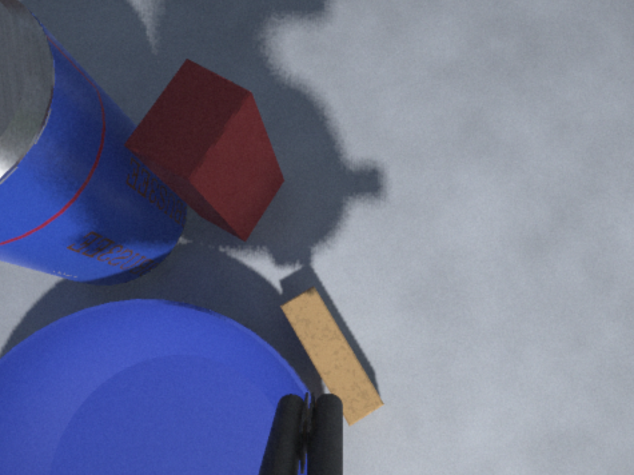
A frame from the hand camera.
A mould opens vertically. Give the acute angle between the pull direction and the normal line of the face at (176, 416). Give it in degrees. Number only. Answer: 0
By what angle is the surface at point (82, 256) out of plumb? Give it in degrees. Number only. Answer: 0
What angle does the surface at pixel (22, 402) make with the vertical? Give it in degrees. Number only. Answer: 29
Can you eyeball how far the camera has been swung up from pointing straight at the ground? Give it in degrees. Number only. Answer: 16
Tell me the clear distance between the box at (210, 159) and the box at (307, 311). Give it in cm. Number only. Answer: 3.9
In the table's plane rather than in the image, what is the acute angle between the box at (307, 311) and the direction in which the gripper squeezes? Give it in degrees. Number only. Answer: 60
